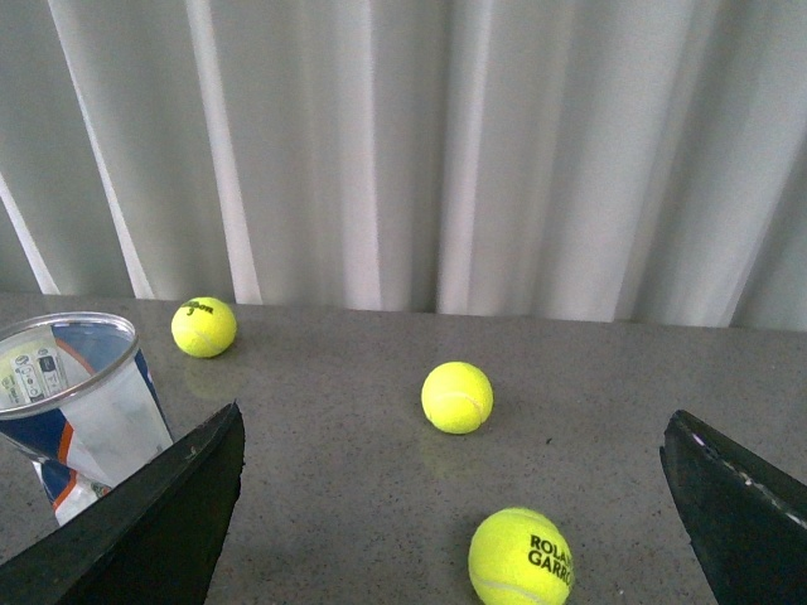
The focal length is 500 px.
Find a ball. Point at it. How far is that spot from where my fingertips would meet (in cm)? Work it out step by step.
Where the fingertips would meet: at (443, 421), depth ≈ 10.0 cm
Ball: at (458, 391), depth ≈ 45.5 cm
Forward = object depth - fingertip depth = 45.5 - 10.0 = 35.5 cm
Right of the fingertips ≈ 4.1 cm
Down from the fingertips ≈ 5.2 cm
Straight-line distance = √(forward² + right² + down²) = √(35.5² + 4.1² + 5.2²) = 36.1 cm
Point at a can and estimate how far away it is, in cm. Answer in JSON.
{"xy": [80, 403], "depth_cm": 22.7}
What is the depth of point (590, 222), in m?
0.617
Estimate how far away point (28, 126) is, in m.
0.587
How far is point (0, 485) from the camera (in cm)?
41.5
